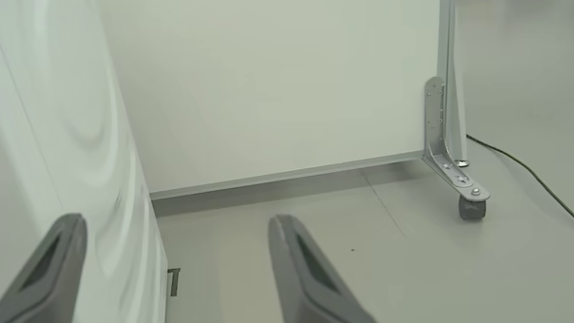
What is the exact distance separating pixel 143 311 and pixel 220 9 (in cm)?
55.8

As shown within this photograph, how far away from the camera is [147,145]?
94.2 cm

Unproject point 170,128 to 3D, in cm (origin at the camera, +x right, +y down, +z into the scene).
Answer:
(-23.5, -7.1, 94.0)

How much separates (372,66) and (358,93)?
0.179ft

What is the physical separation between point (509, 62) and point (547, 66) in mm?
126

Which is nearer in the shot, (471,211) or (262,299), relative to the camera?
(262,299)

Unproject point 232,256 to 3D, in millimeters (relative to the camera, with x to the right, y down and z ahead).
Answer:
(-107, 185, 921)

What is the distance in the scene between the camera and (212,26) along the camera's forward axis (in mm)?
885

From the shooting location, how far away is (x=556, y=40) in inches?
77.51

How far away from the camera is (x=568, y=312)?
743 millimetres

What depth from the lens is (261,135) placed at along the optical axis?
0.988 meters

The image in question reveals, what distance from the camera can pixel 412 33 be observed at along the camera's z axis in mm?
976

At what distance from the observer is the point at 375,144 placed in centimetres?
105.0

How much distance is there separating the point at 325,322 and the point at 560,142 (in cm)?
127.3

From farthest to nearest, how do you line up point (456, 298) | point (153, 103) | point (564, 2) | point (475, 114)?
point (564, 2) > point (475, 114) > point (153, 103) > point (456, 298)

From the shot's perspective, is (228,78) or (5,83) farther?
(228,78)

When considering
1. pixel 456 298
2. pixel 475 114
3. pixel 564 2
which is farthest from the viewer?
pixel 564 2

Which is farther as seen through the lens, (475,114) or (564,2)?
(564,2)

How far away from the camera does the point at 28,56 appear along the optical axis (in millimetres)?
362

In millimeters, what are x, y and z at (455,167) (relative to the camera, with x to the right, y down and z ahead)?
(320, 16, 1042)

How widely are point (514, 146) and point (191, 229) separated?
757 mm

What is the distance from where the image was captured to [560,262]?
0.843 m

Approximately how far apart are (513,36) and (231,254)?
162.7cm
